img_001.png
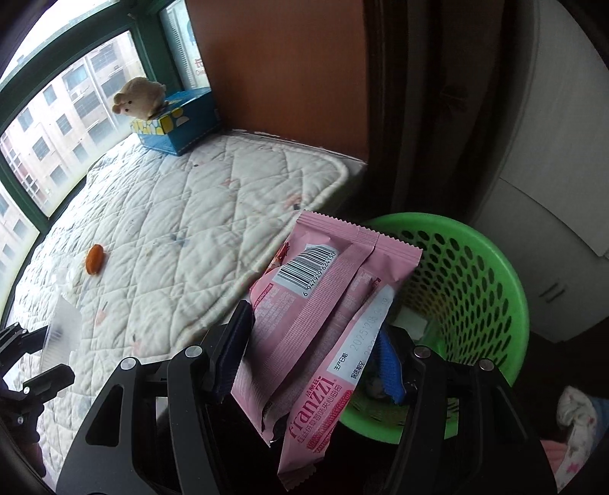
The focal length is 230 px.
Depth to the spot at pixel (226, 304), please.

The depth is 7.6 inches.

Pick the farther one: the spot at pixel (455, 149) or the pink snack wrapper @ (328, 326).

The spot at pixel (455, 149).

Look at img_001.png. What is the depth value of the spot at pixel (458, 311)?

About 12.2 inches from the camera.

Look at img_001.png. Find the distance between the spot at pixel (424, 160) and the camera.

Roughly 21.4 inches from the viewpoint.

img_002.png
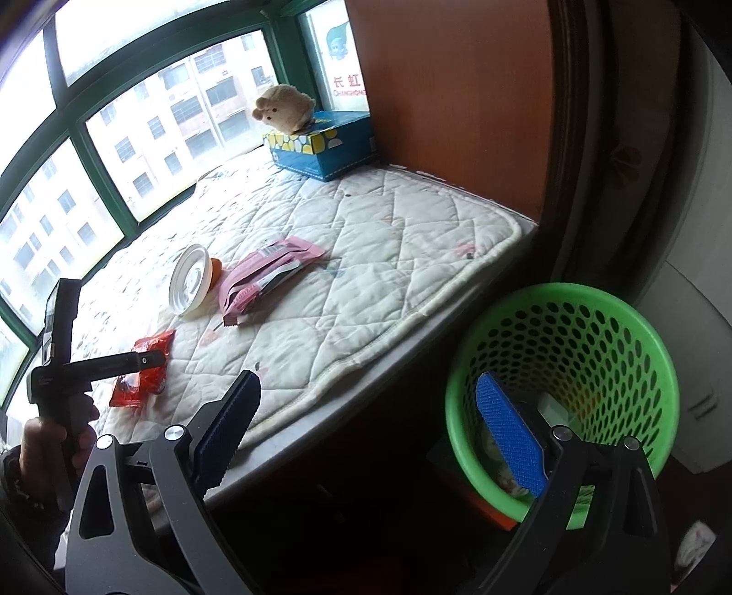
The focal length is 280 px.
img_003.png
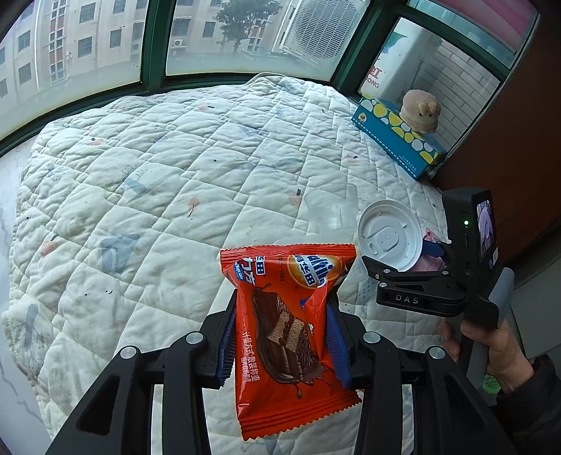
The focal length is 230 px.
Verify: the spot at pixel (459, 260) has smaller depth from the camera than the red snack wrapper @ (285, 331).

No

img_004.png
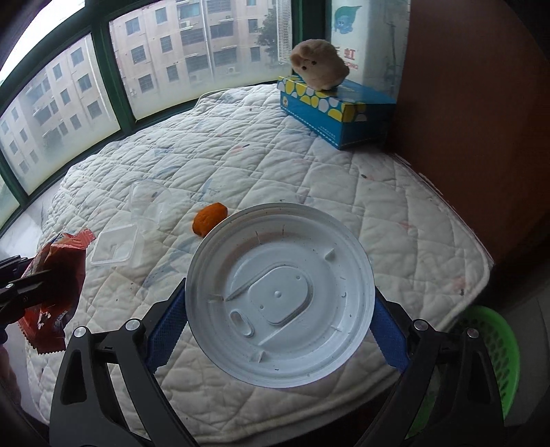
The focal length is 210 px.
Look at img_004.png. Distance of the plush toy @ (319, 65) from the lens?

I'd estimate 10.1 inches.

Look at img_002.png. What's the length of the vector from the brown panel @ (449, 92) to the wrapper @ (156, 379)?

That's roughly 18.1 inches.

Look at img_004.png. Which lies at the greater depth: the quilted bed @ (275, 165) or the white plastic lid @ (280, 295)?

The more distant is the quilted bed.

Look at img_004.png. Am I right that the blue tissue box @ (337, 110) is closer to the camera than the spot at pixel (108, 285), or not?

No

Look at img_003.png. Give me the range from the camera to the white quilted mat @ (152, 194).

Close to 9.0 inches.

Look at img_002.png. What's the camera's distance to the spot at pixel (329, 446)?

Maybe 8.5 inches.

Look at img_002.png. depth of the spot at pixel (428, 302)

About 9.4 inches from the camera.

